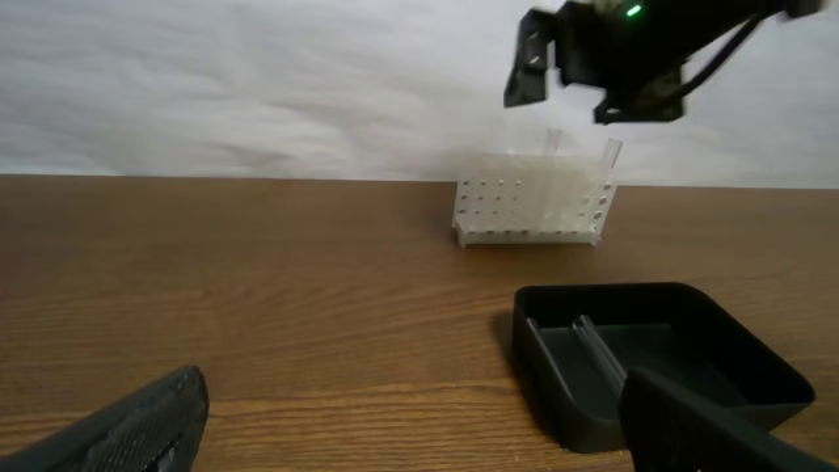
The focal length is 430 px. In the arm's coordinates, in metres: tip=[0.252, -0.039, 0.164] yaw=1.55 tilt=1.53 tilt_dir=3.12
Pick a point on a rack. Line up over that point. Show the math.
Rack: pixel (536, 209)
Spot straight below the gripper: below the image
Error right in the image ~ 0.146 m
Error up in the image ~ 0.381 m
Image right, in the arm's axes = (cos(yaw), sin(yaw)) = (cos(1.55), sin(1.55)) = (0.021, 1.000)
Image up, in the arm's axes = (-sin(yaw), cos(yaw)) = (-1.000, 0.021)
Move = error right * image right + error up * image up = 0.146 * (0.021, 1.000) + 0.381 * (-1.000, 0.021) = (-0.378, 0.154) m
Goal = tip + move = (0.252, -0.039) + (-0.378, 0.154) = (-0.126, 0.115) m
Distance to move = sqrt((-0.378)**2 + 0.154**2) = 0.408 m
Lined up to begin with (within 0.02 m)? 0.408 >= 0.02, so no
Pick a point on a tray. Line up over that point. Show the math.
Tray: pixel (656, 354)
Spot straight below the gripper: below the image
Error right in the image ~ 0.222 m
Error up in the image ~ 0.208 m
Image right, in the arm's axes = (cos(yaw), sin(yaw)) = (cos(1.55), sin(1.55)) = (0.021, 1.000)
Image up, in the arm's axes = (-sin(yaw), cos(yaw)) = (-1.000, 0.021)
Move = error right * image right + error up * image up = 0.222 * (0.021, 1.000) + 0.208 * (-1.000, 0.021) = (-0.203, 0.226) m
Goal = tip + move = (0.252, -0.039) + (-0.203, 0.226) = (0.049, 0.187) m
Distance to move = sqrt((-0.203)**2 + 0.226**2) = 0.304 m
Lined up to begin with (within 0.02 m)? 0.304 >= 0.02, so no
